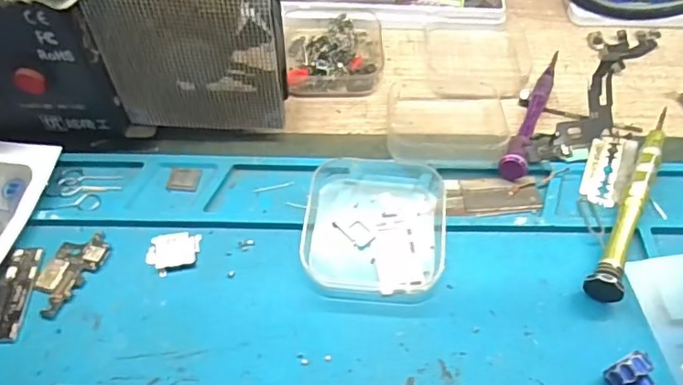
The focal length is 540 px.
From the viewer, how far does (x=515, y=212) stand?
26.0 cm

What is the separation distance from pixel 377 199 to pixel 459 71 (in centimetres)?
11.6

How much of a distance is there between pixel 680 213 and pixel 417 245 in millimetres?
137

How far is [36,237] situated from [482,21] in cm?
28.0

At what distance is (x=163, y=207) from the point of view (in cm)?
26.1

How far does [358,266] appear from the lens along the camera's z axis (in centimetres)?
24.1

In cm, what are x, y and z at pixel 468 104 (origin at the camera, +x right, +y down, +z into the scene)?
(7.4, -5.0, 31.3)

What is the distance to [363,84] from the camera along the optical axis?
1.053 ft

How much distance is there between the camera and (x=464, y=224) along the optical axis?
25.4 centimetres

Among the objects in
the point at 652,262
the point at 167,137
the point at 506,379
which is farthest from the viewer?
the point at 167,137

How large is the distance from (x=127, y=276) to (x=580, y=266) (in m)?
0.20

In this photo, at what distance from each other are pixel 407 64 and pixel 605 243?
0.16 m

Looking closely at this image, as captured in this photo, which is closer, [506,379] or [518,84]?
[506,379]

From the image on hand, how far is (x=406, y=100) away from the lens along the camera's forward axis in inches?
12.34

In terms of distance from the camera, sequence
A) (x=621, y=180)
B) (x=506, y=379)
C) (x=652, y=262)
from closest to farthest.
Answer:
(x=506, y=379) → (x=652, y=262) → (x=621, y=180)

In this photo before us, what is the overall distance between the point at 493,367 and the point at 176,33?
19.7 cm

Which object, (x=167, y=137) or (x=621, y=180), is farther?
(x=167, y=137)

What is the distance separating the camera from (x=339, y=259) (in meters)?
0.24

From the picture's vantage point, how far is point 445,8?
1.155 ft

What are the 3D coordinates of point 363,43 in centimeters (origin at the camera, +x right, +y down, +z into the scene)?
(1.4, -9.2, 34.4)

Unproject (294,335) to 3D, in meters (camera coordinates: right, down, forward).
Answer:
(-0.019, 0.060, 0.224)

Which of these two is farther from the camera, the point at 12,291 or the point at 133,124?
the point at 133,124

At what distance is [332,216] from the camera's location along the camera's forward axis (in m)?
0.25
